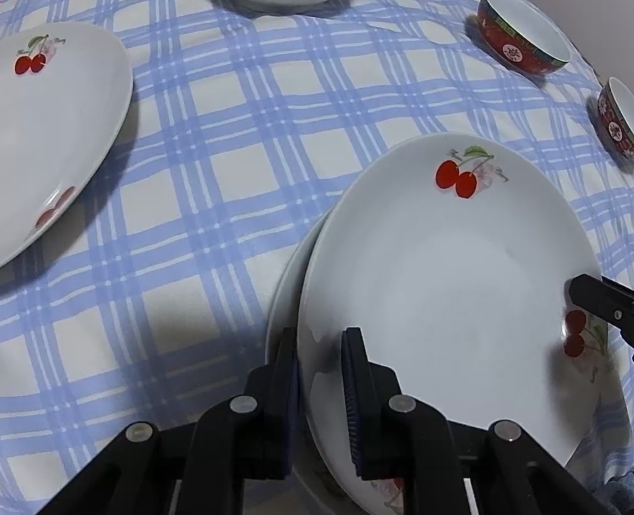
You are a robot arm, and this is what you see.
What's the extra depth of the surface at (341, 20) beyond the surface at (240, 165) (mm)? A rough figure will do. about 59 millimeters
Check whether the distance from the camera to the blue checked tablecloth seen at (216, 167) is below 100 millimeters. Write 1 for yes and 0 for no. 0
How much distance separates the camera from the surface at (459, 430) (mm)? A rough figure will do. about 71 millimeters
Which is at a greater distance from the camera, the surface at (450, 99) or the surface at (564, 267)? the surface at (450, 99)
